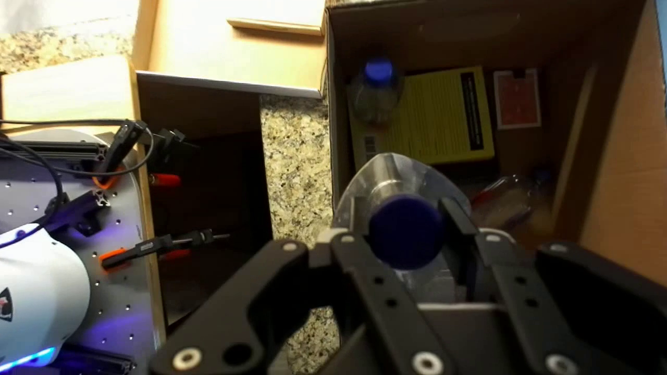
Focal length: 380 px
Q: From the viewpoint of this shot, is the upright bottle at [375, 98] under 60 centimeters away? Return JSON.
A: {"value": true}
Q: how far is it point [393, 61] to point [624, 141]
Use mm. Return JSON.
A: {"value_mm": 292}
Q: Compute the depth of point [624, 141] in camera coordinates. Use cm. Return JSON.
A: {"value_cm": 41.1}
